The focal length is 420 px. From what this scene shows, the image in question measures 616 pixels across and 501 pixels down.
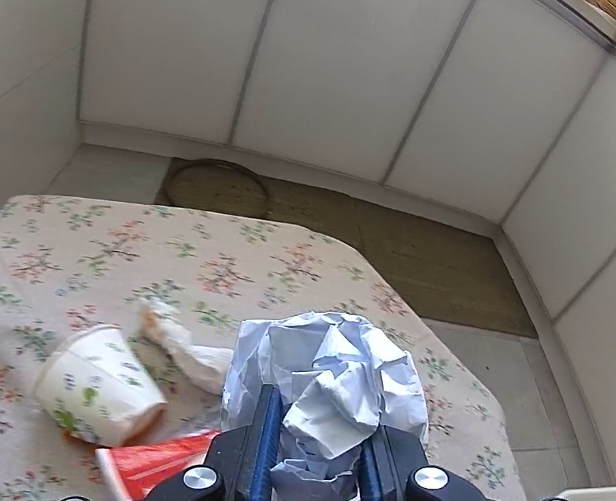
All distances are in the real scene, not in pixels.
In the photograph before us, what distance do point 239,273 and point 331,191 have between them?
73.3 cm

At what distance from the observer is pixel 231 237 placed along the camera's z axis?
1.530ft

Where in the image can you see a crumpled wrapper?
(183, 342)

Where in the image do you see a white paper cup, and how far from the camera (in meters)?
(101,390), 0.251 meters

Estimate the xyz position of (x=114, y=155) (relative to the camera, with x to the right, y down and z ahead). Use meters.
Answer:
(-0.495, -0.254, 0.987)

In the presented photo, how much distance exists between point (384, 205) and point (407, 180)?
0.10 meters

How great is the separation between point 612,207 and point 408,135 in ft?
1.70

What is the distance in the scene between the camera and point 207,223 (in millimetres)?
469

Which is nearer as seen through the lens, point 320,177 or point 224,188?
point 224,188

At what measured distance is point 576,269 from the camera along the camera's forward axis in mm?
848

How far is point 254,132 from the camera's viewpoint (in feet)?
3.19

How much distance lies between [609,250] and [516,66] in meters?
0.48

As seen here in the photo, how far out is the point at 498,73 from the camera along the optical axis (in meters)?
0.87

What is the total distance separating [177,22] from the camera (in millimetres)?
777

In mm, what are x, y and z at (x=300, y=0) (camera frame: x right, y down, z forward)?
(-18, -521, 765)

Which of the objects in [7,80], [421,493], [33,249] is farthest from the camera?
[7,80]

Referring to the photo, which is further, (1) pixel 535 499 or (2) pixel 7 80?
(1) pixel 535 499

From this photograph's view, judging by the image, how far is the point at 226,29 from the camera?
79.8cm

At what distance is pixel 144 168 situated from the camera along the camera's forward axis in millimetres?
978
